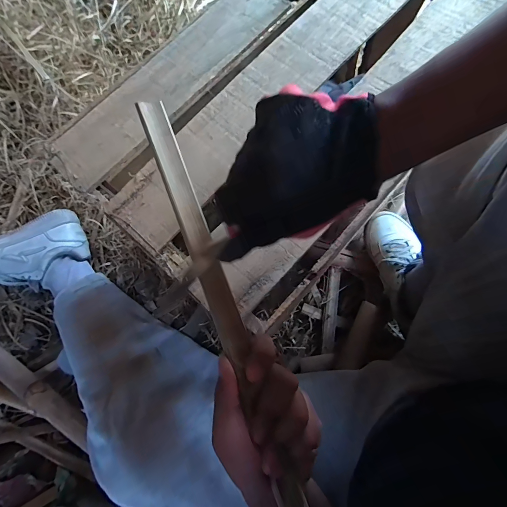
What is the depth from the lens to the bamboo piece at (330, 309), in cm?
65.0
